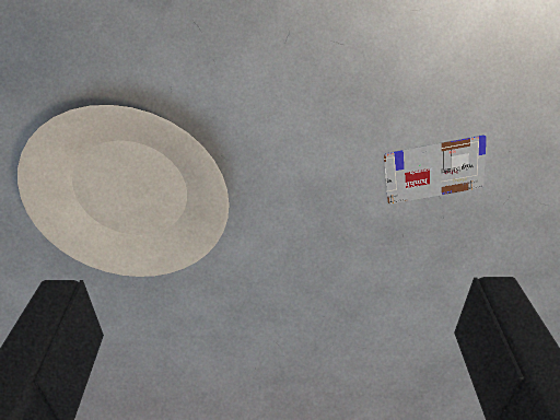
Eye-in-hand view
Determine the distance from the spot at x=70, y=220 to the plate @ x=123, y=190. (Unit: centimetres)

5.8 cm

Would you say the spot at x=166, y=330 is behind the card @ x=435, y=168, depth-wise, from the camera's view? Return a boolean.

true

I need to know: is the spot at x=483, y=205 nearer the camera than the spot at x=404, y=45 is? Return a boolean.

false

Say whether the spot at x=94, y=304 sits closer to the lens than the plate @ x=123, y=190 does. Return a boolean.

false

